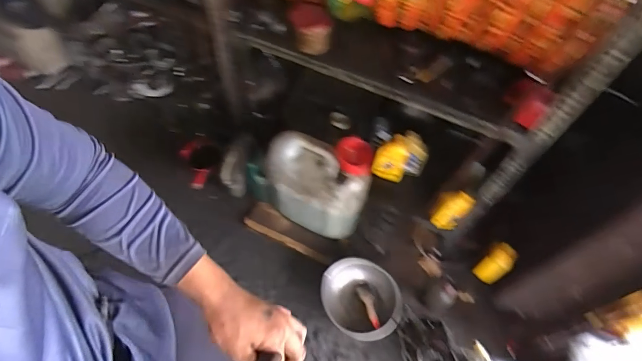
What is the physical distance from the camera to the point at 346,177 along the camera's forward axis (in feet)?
3.936

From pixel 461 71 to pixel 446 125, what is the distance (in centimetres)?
70.8

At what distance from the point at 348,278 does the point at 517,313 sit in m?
0.596

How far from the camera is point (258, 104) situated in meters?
1.584

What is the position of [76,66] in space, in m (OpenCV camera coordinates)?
(-1.186, -0.552, 1.738)

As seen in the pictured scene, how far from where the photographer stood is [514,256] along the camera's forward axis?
127.4 centimetres

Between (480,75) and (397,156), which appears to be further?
(397,156)

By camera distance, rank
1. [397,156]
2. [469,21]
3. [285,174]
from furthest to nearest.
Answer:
[397,156] → [285,174] → [469,21]

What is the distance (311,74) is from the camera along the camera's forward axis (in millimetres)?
1605

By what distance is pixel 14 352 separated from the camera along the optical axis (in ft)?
0.750

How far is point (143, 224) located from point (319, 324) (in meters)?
1.072

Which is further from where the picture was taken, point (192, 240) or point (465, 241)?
point (465, 241)

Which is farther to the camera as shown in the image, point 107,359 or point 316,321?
point 316,321

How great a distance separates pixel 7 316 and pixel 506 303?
141.0cm

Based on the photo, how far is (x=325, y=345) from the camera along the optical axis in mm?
1307

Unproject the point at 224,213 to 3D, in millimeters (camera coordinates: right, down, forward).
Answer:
(-426, 146, 1587)

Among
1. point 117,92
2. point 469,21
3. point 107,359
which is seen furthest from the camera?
point 117,92

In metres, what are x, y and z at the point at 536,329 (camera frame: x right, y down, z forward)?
(0.710, 0.493, 1.187)

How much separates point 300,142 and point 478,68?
0.578m

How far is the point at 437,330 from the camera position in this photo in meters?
1.281

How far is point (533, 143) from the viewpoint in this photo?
94.5cm

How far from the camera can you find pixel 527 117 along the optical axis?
0.917m

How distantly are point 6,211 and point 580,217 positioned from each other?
4.101ft
